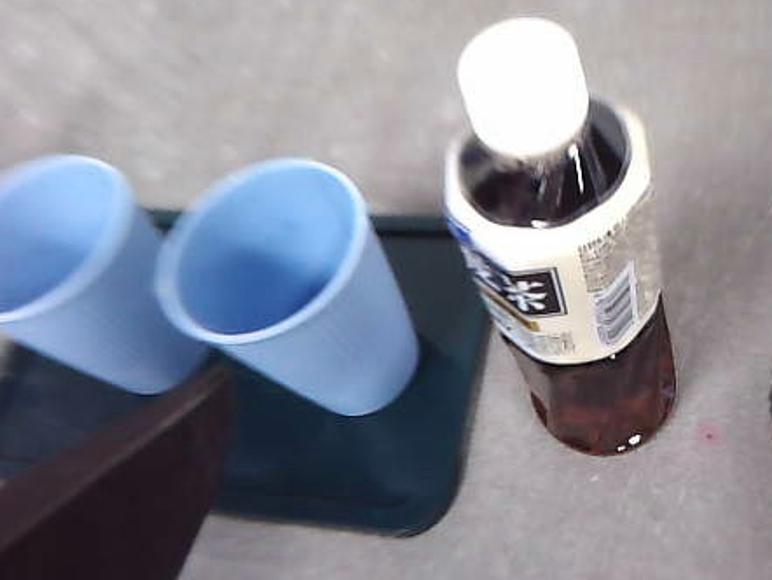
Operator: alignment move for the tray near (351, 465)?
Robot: 6.9 centimetres to the left and 16.8 centimetres down
